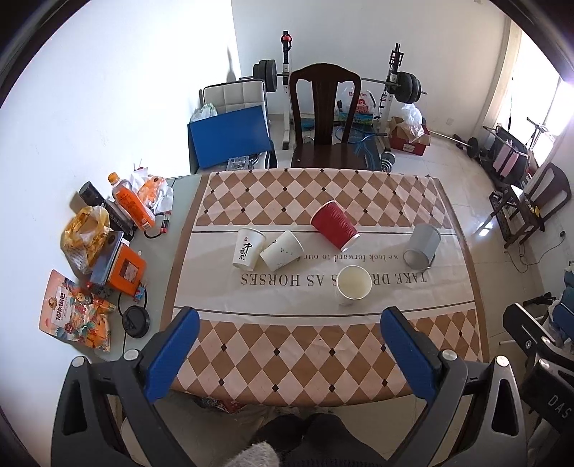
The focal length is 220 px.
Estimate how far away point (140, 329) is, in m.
0.46
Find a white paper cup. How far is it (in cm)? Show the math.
Position in the image: (250, 244)
Edge pixels: (243, 269), (253, 228)
Span in the image = √((253 - 243)² + (269 - 228)²) = 42 px
True span ≈ 10.3 cm
Distance = focal length × true span / span in the image = 220 × 10.3 / 42 = 54.0 cm
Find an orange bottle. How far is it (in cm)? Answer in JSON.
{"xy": [122, 193], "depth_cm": 48.7}
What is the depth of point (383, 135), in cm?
182.7
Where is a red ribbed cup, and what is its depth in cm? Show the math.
Position in the image: (329, 219)
Edge pixels: (319, 208), (354, 242)
Span in the image = √((354 - 319)² + (242 - 208)²) = 49 px
True span ≈ 12.2 cm
Distance = focal length × true span / span in the image = 220 × 12.2 / 49 = 54.8 cm
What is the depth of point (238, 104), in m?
1.20
